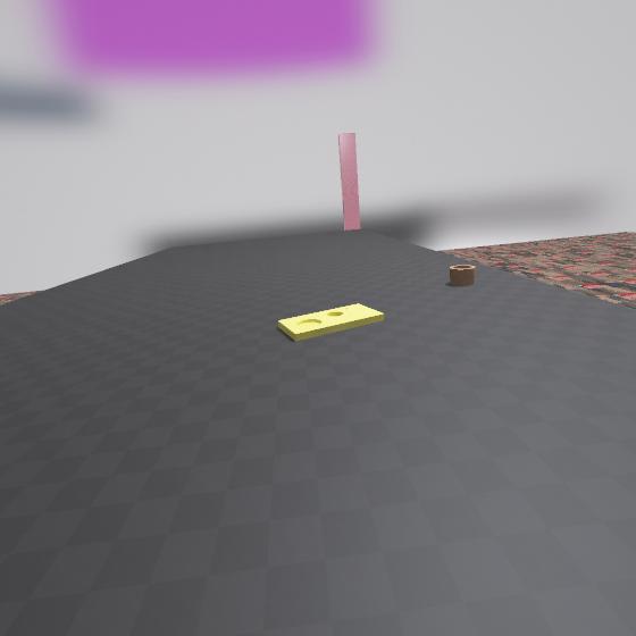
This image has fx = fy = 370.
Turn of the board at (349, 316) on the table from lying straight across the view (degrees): 24
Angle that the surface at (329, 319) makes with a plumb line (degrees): 84
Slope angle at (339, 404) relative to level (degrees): 0
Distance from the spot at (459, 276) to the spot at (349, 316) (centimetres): 20.7
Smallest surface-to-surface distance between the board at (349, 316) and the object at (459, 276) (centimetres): 16.6
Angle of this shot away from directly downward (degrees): 73
